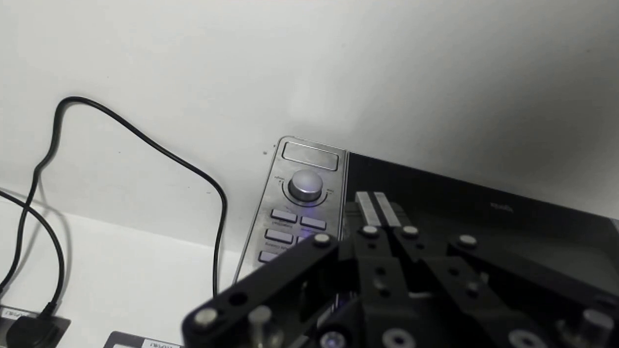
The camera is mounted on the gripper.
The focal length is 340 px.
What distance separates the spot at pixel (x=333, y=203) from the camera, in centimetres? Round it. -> That's 32 centimetres.
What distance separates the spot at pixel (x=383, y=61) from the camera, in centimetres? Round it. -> That's 32 centimetres.
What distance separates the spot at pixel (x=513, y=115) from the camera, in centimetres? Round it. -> That's 34 centimetres.
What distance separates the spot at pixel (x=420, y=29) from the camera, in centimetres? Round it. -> That's 29 centimetres.
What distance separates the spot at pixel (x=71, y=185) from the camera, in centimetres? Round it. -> That's 52 centimetres.
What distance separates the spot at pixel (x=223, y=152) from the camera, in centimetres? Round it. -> That's 43 centimetres.
